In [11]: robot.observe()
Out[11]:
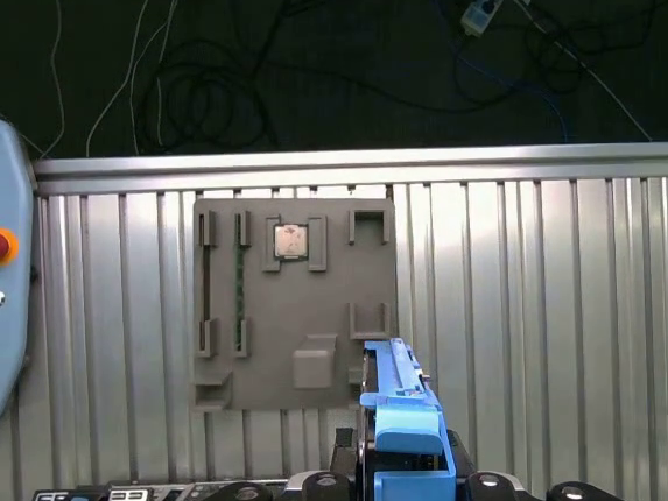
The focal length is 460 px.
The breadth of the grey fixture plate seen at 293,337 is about 203 millimeters.
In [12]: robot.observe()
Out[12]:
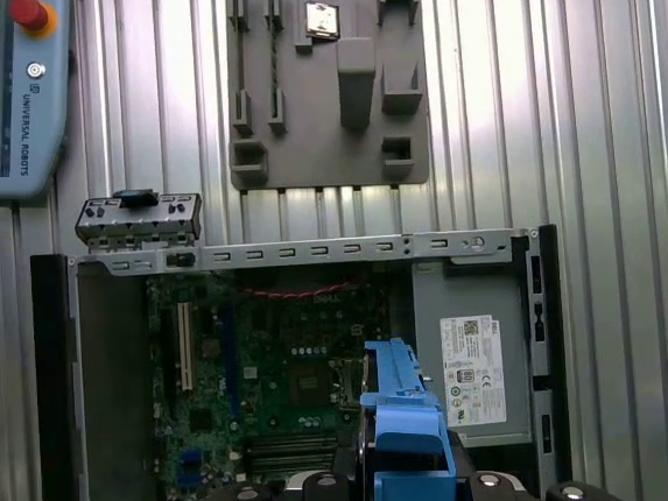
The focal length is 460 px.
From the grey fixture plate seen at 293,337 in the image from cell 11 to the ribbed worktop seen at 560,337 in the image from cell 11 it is 286 millimeters.
